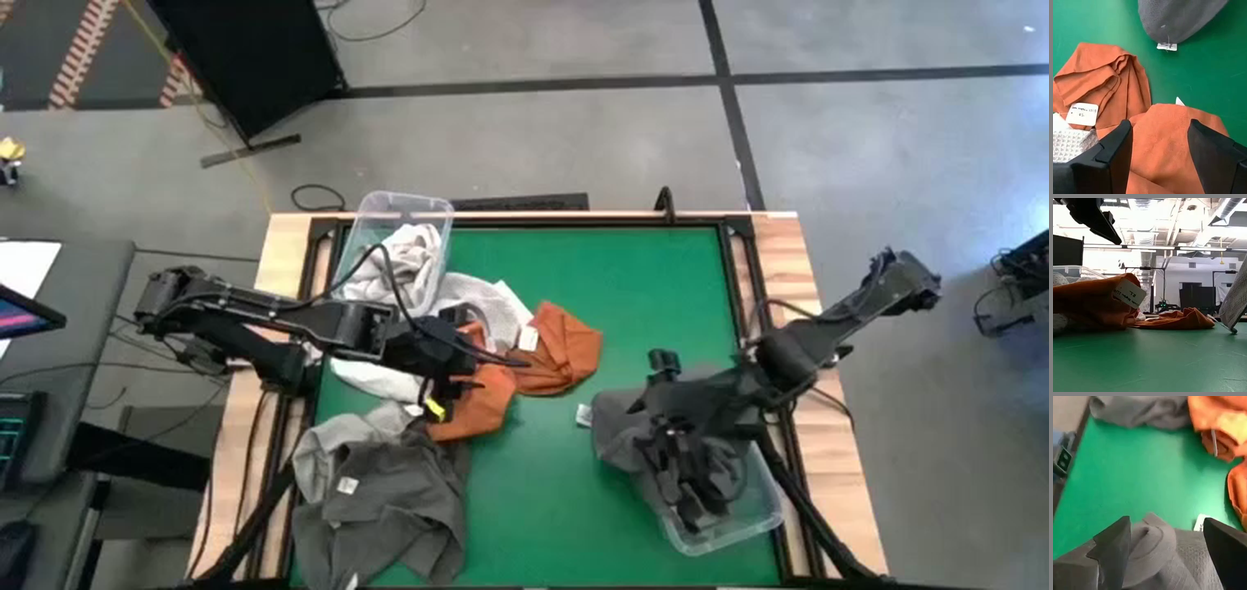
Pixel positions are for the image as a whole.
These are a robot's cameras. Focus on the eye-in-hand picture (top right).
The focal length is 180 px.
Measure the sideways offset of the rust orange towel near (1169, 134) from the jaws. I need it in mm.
right 17 millimetres
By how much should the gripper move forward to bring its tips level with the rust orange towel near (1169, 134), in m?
about 0.067 metres
